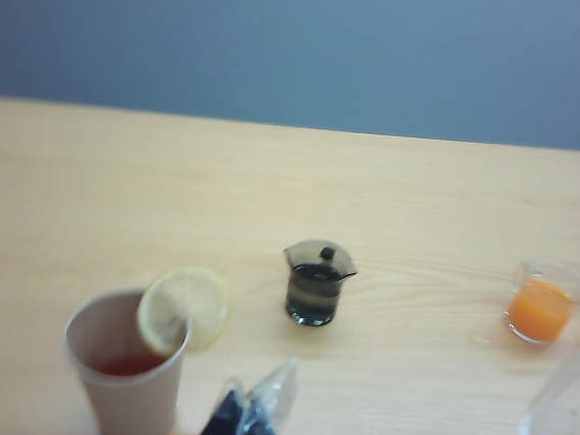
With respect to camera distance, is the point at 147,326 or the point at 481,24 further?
the point at 481,24

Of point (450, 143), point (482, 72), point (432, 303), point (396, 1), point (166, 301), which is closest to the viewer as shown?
point (166, 301)

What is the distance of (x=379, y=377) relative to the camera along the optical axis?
0.395 metres

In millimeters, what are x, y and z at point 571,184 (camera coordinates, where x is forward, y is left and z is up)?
(732, -437, 52)

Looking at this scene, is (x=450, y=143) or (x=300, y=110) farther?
(x=300, y=110)

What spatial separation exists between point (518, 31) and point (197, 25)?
115.4 centimetres

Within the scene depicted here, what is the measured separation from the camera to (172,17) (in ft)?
5.357

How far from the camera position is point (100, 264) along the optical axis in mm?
469

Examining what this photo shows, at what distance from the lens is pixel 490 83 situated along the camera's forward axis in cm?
183.2

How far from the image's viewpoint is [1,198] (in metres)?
0.540

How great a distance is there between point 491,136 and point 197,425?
193.8 cm

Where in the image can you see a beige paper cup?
(130, 371)

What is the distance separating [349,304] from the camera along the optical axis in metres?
0.461

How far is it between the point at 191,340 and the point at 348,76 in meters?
1.602

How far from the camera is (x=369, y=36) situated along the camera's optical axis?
1685 millimetres

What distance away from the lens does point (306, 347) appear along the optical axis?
16.25 inches

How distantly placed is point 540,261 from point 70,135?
65.0 centimetres

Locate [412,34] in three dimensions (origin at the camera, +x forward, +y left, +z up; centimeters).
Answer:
(169.4, -43.8, 65.8)
